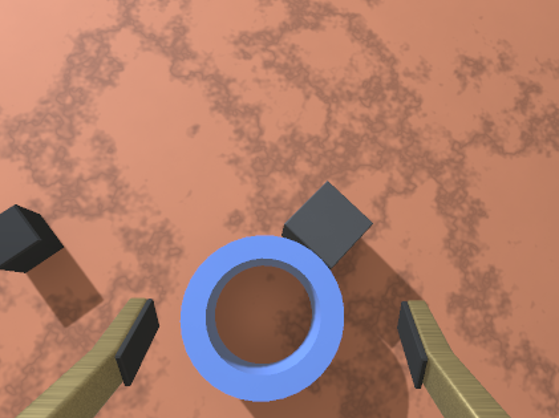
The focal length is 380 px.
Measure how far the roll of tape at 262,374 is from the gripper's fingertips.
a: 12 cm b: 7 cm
a
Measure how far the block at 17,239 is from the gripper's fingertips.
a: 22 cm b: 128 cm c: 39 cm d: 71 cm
a
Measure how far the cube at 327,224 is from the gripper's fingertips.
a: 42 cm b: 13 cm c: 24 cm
b
